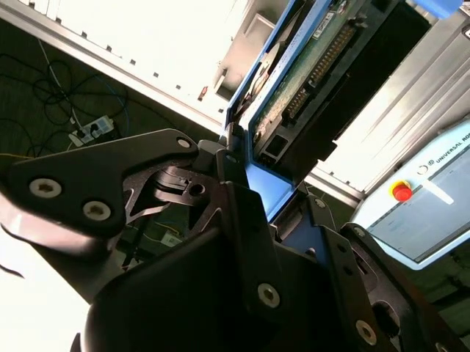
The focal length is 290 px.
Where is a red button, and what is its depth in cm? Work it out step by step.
Position in the image: (402, 192)
Endpoints: (395, 186), (408, 199)
Span in the image = sqrt((408 - 395)^2 + (199 - 186)^2) = 18 px
Physical span: about 3.1 cm
Distance = focal length * physical span / span in the image = 290 * 3.1 / 18 = 49.9 cm
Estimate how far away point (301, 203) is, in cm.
13.1
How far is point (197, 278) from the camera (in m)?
0.070
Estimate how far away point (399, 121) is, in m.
0.487
